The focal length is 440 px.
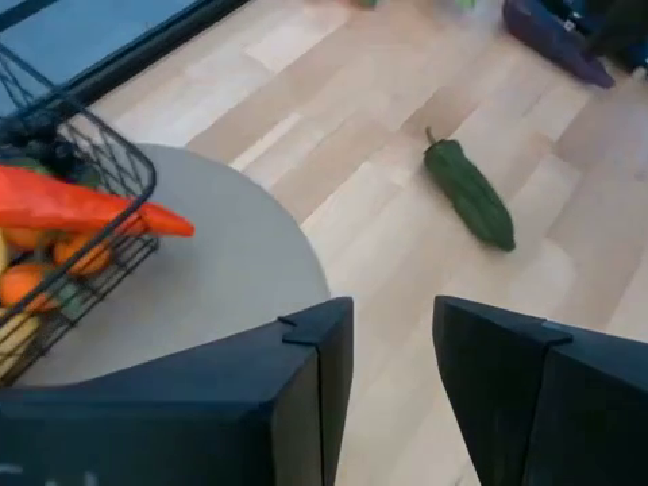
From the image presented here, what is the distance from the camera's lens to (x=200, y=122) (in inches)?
17.70

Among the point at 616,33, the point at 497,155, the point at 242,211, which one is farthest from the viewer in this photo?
the point at 497,155

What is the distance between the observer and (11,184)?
278 millimetres

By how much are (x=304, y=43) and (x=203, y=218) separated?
0.243m

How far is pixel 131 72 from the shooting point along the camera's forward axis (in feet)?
1.511

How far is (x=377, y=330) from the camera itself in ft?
1.244

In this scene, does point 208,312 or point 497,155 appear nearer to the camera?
point 208,312

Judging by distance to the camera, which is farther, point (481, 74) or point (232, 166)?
point (481, 74)

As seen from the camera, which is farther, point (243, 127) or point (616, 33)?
point (243, 127)

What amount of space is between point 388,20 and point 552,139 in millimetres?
244

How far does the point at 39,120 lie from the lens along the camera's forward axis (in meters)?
0.335

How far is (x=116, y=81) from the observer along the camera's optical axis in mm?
454

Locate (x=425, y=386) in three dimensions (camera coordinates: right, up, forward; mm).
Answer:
(86, -121, 363)

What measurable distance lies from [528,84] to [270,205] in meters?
0.346

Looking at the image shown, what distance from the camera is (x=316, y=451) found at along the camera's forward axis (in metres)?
0.065

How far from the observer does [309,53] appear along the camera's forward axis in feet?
1.637

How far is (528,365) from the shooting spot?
0.067 m

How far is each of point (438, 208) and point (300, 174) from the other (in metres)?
0.141

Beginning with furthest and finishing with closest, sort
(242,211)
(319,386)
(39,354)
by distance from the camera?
(242,211) > (39,354) > (319,386)

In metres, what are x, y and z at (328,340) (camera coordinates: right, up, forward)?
(0.001, -0.016, 0.074)

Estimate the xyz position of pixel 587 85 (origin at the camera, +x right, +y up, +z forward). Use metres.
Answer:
(0.326, 0.194, 0.518)

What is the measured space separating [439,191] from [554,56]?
252 millimetres

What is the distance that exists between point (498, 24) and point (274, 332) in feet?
1.981
